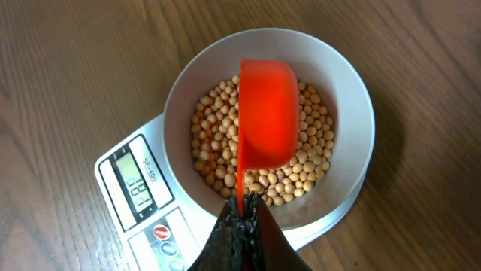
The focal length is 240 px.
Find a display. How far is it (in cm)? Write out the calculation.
Pixel: (139, 195)
Endpoints: (122, 157), (145, 207)
Apparent size = √((145 - 122)² + (207 - 157)²) = 55 px
Actual size ≈ 5.0 cm
Distance = focal length × actual size / apparent size = 240 × 5.0 / 55 = 21.8 cm
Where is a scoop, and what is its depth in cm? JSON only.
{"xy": [267, 83], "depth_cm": 12.2}
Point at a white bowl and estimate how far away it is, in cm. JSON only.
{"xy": [321, 67], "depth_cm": 15.4}
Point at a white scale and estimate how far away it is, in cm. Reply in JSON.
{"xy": [164, 225], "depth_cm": 19.8}
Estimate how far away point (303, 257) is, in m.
0.19
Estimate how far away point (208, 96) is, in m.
0.18
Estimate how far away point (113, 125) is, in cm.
25.0
